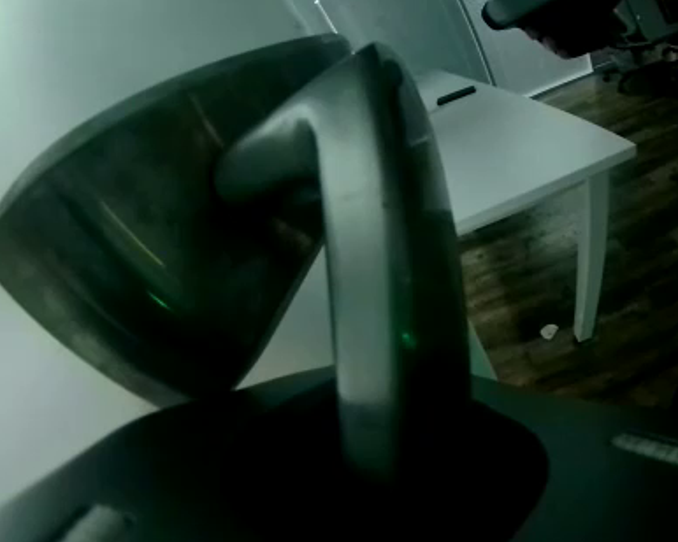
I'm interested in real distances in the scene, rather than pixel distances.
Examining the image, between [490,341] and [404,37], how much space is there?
8.113 ft

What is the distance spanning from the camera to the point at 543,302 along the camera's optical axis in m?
0.812

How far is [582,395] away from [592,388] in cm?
3.9

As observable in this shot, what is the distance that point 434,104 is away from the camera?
87.3cm

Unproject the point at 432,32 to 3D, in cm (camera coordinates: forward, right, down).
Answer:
(167.6, 77.2, -210.5)

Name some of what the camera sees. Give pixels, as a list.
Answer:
- door handle (375, 225)

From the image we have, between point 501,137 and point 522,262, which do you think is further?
point 522,262

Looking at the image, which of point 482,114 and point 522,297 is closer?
point 482,114

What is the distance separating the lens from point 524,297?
0.876 m

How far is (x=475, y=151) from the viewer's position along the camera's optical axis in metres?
0.479

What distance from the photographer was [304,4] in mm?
1601

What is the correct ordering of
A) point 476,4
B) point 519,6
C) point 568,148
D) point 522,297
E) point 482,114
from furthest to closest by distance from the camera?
point 476,4
point 522,297
point 482,114
point 568,148
point 519,6

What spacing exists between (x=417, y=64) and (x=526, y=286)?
219.5 cm

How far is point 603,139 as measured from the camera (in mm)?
268

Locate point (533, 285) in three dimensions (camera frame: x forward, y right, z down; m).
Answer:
(0.880, 0.754, 0.076)

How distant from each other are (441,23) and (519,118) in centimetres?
219.5

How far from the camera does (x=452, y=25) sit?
63.33 inches

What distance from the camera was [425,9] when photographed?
5.063ft
